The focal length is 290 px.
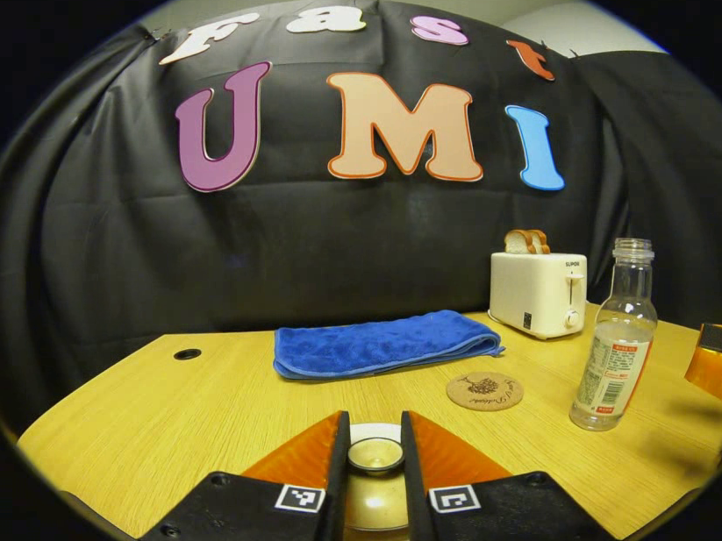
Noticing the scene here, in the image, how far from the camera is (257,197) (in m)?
0.494

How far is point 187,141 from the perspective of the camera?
1.473 feet

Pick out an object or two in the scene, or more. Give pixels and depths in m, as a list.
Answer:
- table (167,411): 0.218 m

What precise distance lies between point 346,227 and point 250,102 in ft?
1.137

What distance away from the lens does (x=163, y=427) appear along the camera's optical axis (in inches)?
7.34

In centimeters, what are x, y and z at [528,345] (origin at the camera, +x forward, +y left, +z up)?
(37.2, -26.5, -13.1)

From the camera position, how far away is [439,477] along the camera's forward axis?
0.073 m

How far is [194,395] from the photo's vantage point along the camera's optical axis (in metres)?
0.264

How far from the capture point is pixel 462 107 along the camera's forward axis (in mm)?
537

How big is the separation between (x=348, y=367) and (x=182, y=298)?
1.327ft

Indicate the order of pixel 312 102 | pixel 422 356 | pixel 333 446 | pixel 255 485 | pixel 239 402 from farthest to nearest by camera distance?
pixel 312 102 > pixel 422 356 > pixel 239 402 > pixel 333 446 > pixel 255 485

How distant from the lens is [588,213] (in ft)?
2.035

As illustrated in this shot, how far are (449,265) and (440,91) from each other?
481mm

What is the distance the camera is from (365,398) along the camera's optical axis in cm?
27.0

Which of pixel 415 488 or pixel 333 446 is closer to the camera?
pixel 415 488

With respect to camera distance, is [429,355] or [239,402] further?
[429,355]

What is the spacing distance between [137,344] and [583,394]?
76.0 cm

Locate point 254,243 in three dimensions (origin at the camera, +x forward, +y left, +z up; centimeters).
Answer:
(51.0, 20.3, 6.2)
